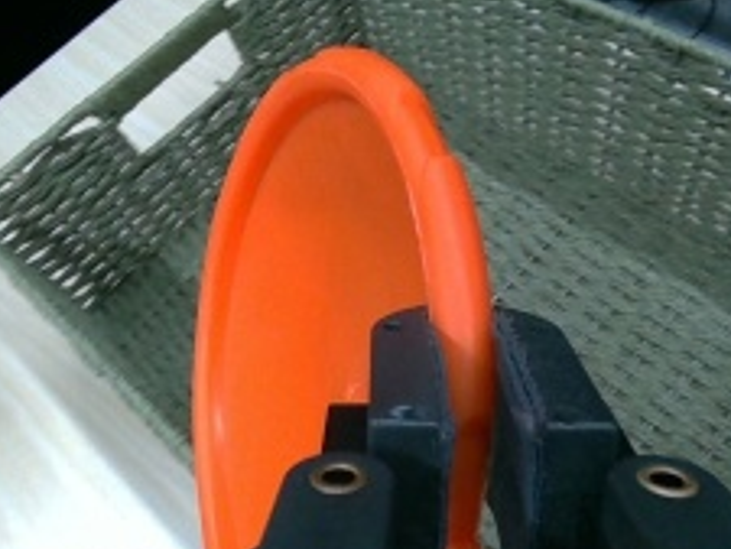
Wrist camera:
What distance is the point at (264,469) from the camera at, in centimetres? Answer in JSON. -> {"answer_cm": 21.8}
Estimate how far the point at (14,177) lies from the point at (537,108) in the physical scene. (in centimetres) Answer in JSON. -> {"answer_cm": 27.4}
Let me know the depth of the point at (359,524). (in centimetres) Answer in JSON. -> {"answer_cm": 6.2}
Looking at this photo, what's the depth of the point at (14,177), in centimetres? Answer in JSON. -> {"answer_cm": 35.2}
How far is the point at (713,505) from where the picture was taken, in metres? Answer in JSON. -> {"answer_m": 0.062}
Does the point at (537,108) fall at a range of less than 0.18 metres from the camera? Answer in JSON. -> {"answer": false}
